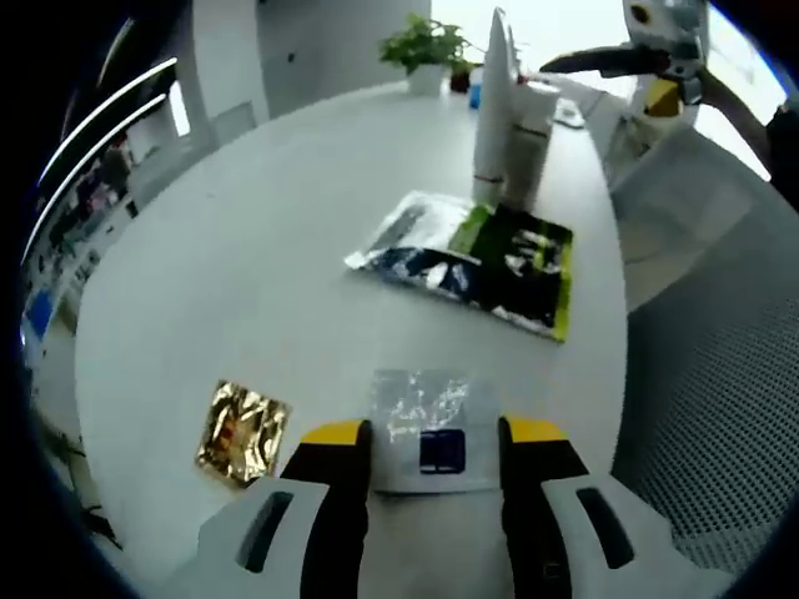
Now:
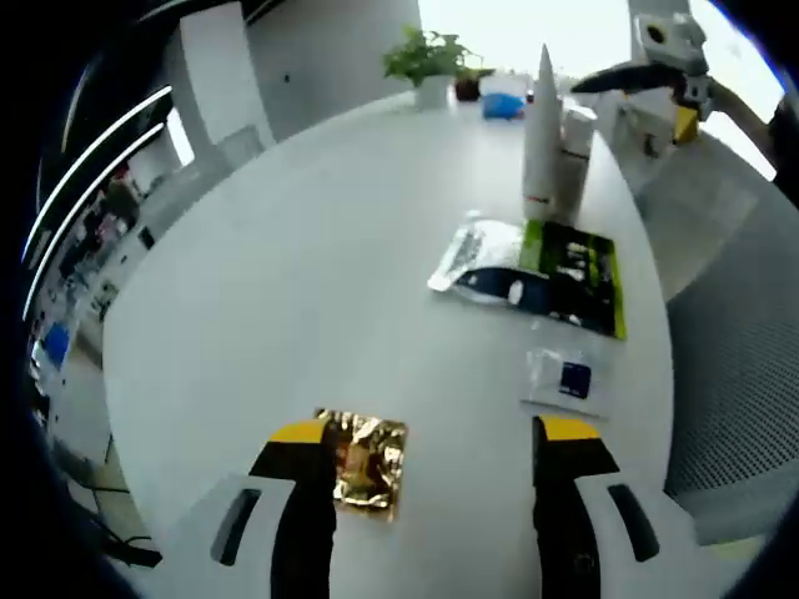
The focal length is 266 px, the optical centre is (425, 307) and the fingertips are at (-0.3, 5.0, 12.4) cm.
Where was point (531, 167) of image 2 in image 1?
[480, 142]
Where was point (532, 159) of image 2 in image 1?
[481, 132]
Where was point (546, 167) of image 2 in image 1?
[495, 143]
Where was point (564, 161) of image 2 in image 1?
[518, 138]
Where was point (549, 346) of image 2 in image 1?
[463, 340]
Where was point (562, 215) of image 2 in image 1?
[515, 199]
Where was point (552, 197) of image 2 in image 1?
[504, 178]
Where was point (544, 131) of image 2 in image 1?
[495, 101]
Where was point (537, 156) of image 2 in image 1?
[486, 129]
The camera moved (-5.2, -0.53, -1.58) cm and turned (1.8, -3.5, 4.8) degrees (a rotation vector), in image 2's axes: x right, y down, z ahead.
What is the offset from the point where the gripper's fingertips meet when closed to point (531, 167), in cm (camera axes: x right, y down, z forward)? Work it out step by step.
In image 1: (480, 142)
Lens distortion: too large to triangulate
Estimated depth ≈ 20.0 cm
Right of the camera ≈ 9.5 cm
Down from the camera ≈ -12.5 cm
From the fingertips = (right, down, depth) - fingertips = (9.5, -12.5, 20.0) - (-0.3, 5.0, 12.4) = (9.8, -17.5, 7.6) cm
If I closed now, would that point be between the fingertips? no
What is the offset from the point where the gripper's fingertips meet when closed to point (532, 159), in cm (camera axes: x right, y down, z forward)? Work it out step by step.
In image 1: (481, 132)
Lens distortion: too large to triangulate
Estimated depth ≈ 19.3 cm
Right of the camera ≈ 9.4 cm
Down from the camera ≈ -13.0 cm
From the fingertips = (right, down, depth) - fingertips = (9.4, -13.0, 19.3) - (-0.3, 5.0, 12.4) = (9.7, -18.0, 6.9) cm
If I closed now, would that point be between the fingertips? no
